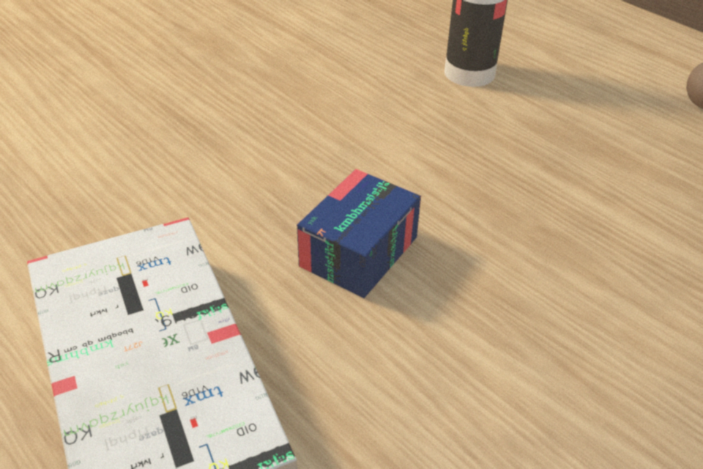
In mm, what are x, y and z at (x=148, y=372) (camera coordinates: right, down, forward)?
(-101, 69, 371)

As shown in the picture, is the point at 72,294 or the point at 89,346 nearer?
the point at 89,346

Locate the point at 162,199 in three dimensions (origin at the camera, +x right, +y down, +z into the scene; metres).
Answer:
(-0.133, -0.024, 0.523)

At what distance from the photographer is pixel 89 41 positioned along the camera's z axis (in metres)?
0.684

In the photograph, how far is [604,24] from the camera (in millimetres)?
724

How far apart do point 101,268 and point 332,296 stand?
13.6cm

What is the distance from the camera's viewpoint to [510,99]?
0.624 metres

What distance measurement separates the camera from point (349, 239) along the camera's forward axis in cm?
44.1

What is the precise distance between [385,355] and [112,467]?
0.528 ft

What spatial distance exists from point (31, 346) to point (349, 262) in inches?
7.44

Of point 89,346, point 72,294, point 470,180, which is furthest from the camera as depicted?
point 470,180

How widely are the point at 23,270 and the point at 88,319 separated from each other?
0.104m

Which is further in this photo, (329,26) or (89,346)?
(329,26)

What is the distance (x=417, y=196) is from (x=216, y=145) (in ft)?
0.596

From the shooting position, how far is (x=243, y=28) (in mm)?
706

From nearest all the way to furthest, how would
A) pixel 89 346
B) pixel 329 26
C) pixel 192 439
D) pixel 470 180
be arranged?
pixel 192 439 → pixel 89 346 → pixel 470 180 → pixel 329 26

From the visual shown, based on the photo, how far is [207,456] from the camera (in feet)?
1.108

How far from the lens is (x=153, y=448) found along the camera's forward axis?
340mm

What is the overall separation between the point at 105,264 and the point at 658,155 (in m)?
0.410

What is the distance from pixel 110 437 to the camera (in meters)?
0.344

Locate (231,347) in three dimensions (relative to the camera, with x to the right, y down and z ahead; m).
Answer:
(-0.062, 0.058, 0.383)

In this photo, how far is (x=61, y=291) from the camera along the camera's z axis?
409 millimetres

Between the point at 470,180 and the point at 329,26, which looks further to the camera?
the point at 329,26
